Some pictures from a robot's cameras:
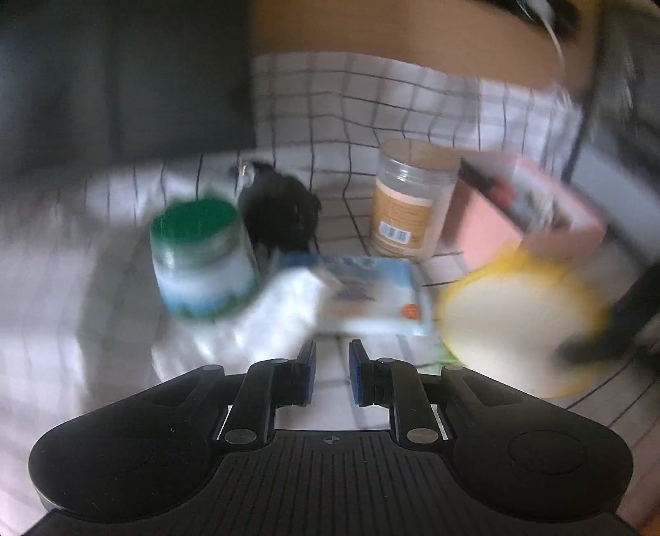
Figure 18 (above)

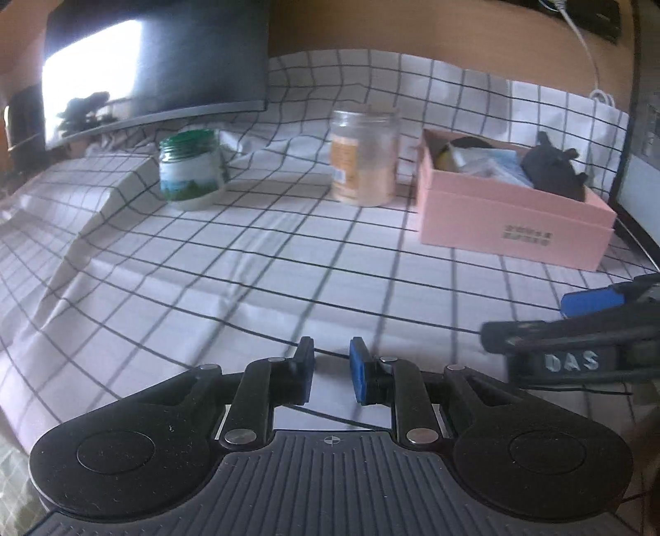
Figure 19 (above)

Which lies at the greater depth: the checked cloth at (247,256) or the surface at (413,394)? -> The checked cloth at (247,256)
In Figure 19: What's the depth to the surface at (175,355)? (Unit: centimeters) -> 17.0 centimetres
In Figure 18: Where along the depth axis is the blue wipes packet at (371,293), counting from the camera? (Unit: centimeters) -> 24.5 centimetres
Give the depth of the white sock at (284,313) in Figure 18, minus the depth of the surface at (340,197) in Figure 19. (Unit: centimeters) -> -11.5 centimetres
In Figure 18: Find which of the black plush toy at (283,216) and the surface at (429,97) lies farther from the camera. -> The surface at (429,97)
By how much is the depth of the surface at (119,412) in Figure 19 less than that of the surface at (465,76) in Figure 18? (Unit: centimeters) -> 29.5 centimetres
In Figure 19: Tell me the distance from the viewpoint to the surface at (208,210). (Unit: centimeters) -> 32.0 centimetres
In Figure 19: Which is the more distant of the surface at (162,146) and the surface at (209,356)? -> The surface at (162,146)
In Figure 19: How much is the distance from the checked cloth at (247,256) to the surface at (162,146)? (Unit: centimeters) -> 18.1 centimetres
